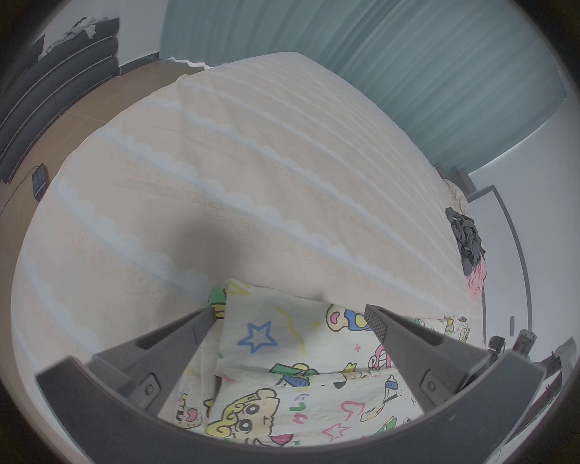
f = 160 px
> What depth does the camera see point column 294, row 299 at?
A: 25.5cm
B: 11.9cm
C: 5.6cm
B: 11.9cm
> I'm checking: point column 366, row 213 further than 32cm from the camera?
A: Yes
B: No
B: No
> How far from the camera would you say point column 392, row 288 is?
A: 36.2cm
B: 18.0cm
B: 18.0cm
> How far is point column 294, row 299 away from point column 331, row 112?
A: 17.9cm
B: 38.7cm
B: 38.7cm
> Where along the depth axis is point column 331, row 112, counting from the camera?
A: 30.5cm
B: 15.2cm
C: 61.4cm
A: 30.5cm
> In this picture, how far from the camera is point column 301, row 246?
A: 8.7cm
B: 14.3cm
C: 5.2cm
B: 14.3cm
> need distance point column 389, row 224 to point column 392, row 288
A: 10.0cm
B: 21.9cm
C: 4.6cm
A: 10.0cm
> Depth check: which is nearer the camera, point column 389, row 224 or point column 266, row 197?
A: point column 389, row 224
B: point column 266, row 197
B: point column 266, row 197
